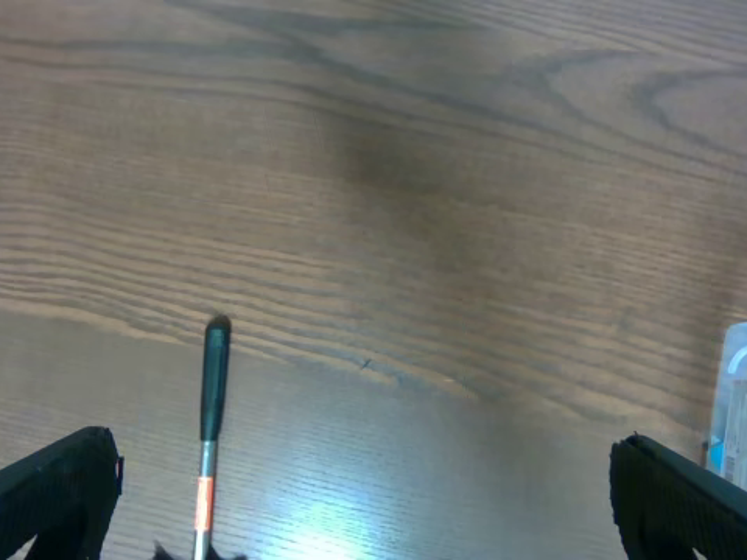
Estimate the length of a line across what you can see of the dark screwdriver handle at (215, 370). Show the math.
Physical size ≈ 8.9 cm
Edge pixels: (212, 441), (218, 317)
Apparent size = √((218 - 212)² + (441 - 317)²) = 124 px
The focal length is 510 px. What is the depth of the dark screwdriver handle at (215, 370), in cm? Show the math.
Depth = focal length × physical size / apparent size = 510 × 8.9 / 124 = 36.6 cm
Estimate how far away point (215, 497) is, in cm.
35.7
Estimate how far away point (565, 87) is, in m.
0.400
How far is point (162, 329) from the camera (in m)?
0.376
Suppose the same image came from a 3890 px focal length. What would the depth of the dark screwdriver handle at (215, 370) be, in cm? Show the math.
Depth = focal length × physical size / apparent size = 3890 × 8.9 / 124 = 279.2 cm
